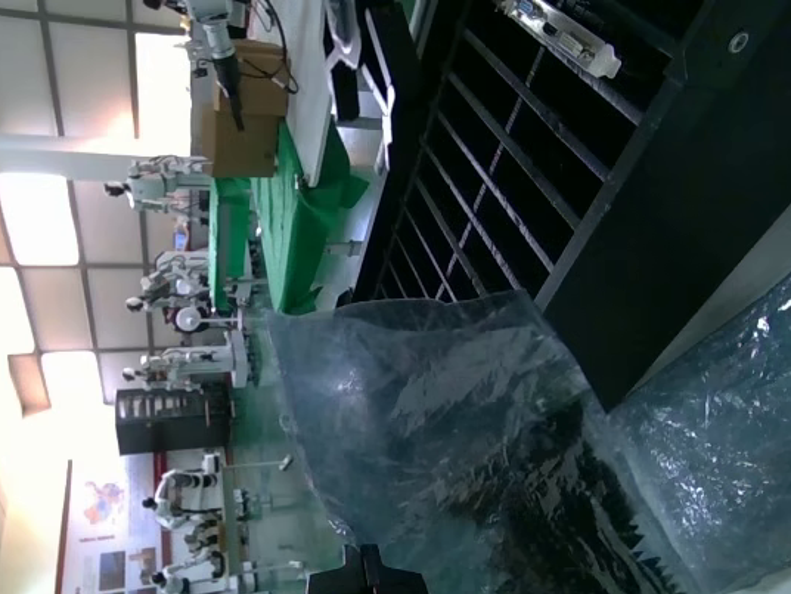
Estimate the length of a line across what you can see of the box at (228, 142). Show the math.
Real size ≈ 25.8 cm
Edge pixels: (201, 140), (276, 147)
Apparent size = √((276 − 201)² + (147 − 140)²) = 75 px
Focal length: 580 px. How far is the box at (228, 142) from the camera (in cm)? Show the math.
Depth = focal length × real size ÷ apparent size = 580 × 25.8 ÷ 75 = 199.5 cm
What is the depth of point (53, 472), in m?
8.155
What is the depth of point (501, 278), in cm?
52.0
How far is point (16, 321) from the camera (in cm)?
752.8
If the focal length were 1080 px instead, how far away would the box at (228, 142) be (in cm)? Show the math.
Depth = focal length × real size ÷ apparent size = 1080 × 25.8 ÷ 75 = 371.5 cm
